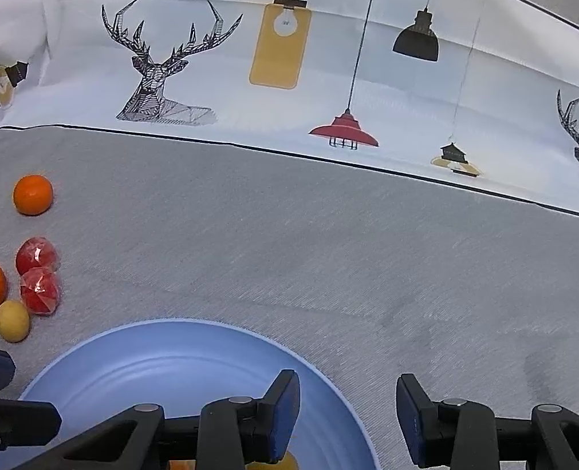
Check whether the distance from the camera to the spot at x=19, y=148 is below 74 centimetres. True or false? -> True
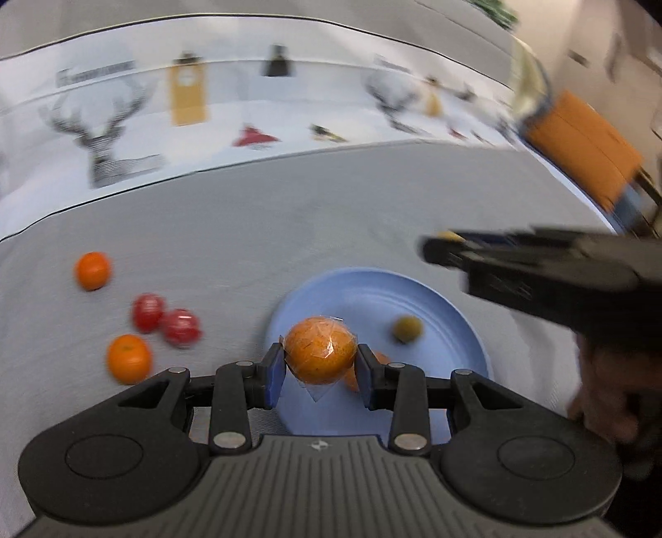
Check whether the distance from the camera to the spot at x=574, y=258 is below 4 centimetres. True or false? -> False
